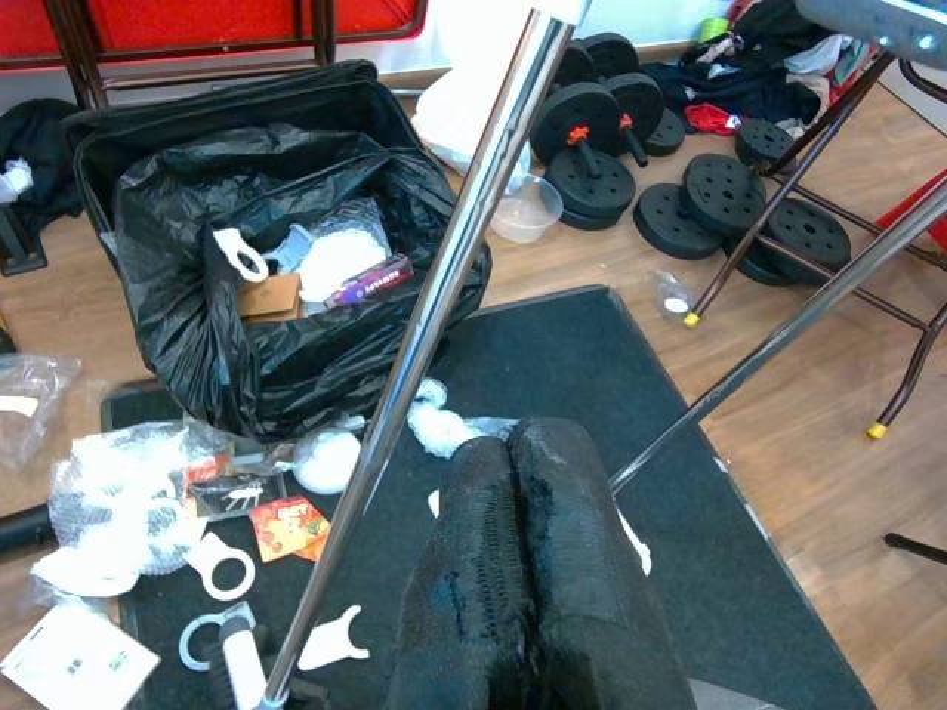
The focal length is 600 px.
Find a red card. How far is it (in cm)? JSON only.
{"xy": [280, 519], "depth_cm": 75.6}
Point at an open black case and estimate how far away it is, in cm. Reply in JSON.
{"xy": [221, 95], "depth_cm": 75.6}
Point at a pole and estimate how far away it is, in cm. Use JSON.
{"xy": [428, 312], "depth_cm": 21.1}
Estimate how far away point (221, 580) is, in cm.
70.7
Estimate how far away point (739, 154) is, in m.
1.47
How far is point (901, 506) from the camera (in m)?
1.06
